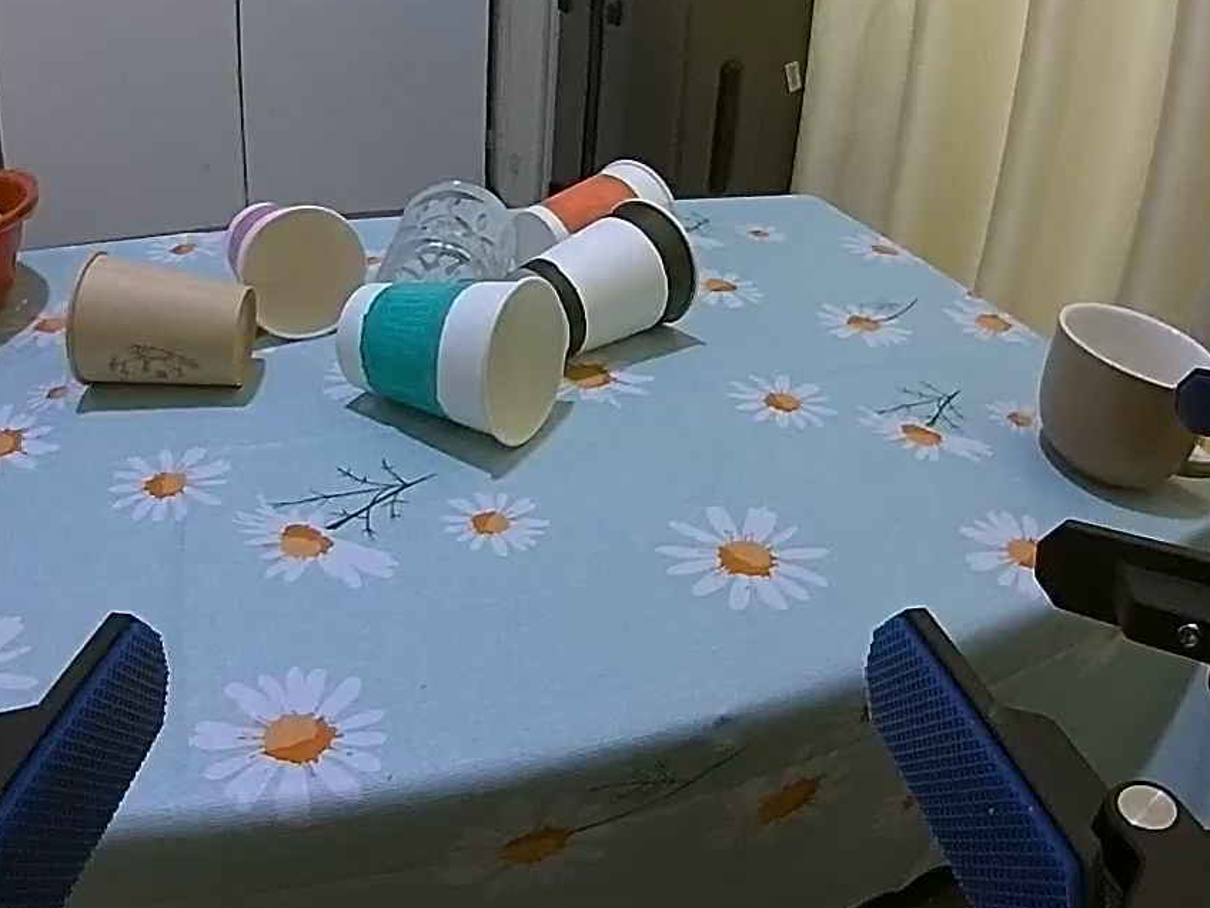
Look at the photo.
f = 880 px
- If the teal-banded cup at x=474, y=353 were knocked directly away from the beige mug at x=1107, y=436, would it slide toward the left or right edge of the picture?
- left
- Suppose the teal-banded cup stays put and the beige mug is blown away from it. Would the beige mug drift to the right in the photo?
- yes
